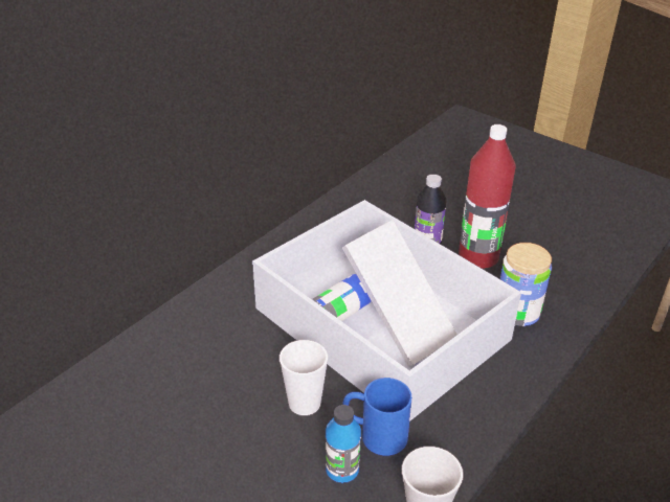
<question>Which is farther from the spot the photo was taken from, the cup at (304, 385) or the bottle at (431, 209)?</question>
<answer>the bottle</answer>
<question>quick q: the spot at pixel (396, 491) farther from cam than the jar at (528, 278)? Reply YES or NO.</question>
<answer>NO</answer>
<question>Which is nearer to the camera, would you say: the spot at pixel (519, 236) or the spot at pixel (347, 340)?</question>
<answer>the spot at pixel (347, 340)</answer>
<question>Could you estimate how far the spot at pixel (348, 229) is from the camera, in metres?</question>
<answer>1.64 metres</answer>
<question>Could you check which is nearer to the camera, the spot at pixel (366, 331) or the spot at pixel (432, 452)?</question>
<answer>the spot at pixel (432, 452)</answer>
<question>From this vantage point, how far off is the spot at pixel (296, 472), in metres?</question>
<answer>1.25 metres</answer>
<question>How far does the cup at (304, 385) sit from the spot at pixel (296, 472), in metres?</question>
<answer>0.14 metres</answer>
